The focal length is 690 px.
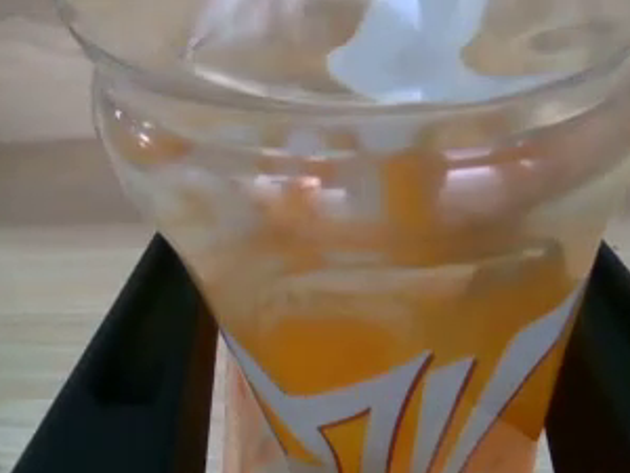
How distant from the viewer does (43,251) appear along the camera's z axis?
435 mm

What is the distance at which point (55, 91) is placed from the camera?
1.840 ft

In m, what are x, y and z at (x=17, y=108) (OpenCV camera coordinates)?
(-0.250, -0.107, 0.576)

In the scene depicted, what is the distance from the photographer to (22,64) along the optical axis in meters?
0.55

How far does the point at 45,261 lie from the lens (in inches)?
16.73

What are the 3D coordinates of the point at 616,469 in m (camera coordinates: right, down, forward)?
(0.035, 0.027, 0.079)

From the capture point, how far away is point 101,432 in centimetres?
7.9

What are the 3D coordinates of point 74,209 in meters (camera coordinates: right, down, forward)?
(-0.166, -0.018, 0.474)

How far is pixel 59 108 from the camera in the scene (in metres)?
0.57

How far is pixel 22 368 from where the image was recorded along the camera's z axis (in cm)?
34.6

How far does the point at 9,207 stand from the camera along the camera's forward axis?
49.3 centimetres

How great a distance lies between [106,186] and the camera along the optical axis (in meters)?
0.50
